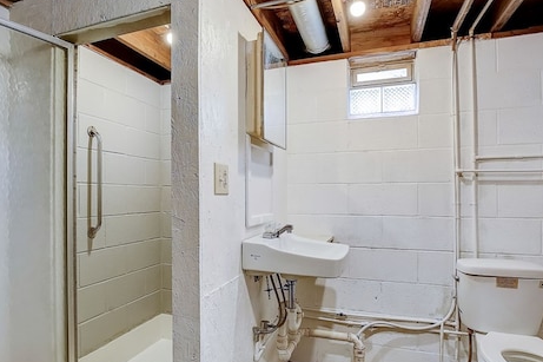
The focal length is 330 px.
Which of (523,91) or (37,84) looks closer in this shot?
(37,84)

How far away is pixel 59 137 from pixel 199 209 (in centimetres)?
87

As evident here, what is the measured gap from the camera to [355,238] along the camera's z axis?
2.29 metres

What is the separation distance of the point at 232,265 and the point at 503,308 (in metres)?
1.45

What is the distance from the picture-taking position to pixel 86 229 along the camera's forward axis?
2017mm

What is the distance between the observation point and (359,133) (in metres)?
2.32

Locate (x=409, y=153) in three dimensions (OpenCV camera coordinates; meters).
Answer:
(0.87, -0.17, 2.25)

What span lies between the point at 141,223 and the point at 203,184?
4.90 ft

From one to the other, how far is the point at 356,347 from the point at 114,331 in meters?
1.61

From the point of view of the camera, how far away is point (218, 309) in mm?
1344

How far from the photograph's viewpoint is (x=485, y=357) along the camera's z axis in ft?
5.24

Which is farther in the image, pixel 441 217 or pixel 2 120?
pixel 441 217

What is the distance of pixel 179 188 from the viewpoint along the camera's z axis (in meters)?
1.26

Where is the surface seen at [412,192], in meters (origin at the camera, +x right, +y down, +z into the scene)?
(0.89, 0.08, 2.23)

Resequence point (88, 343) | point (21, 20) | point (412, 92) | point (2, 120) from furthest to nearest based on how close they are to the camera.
1. point (412, 92)
2. point (88, 343)
3. point (21, 20)
4. point (2, 120)

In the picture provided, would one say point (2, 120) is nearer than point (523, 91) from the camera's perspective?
Yes

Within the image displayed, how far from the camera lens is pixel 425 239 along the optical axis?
2.19 metres

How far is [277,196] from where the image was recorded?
2181 millimetres

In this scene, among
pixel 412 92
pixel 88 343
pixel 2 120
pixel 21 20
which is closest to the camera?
pixel 2 120

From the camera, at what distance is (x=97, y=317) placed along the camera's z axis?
2036 mm

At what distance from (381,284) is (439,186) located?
721 mm

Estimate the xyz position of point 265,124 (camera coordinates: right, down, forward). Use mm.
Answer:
(-38, -291, 1759)

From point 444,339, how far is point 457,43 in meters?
1.82
